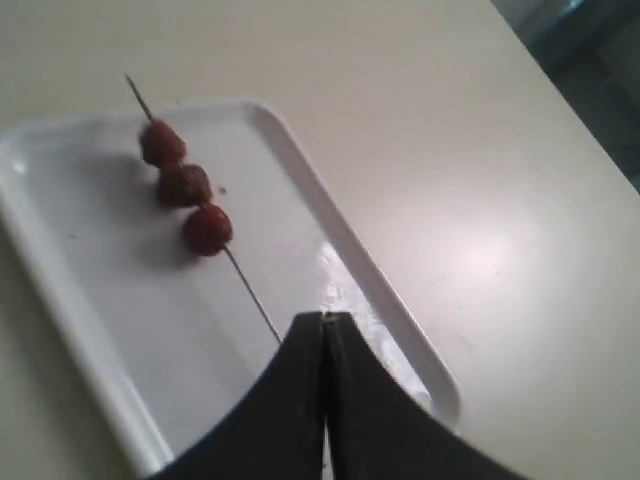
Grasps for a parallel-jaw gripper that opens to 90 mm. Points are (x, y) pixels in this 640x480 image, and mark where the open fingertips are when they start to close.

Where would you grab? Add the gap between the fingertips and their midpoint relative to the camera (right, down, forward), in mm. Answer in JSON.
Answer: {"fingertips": [[149, 204], [216, 185]], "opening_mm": 48, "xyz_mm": [-80, -14, 297]}

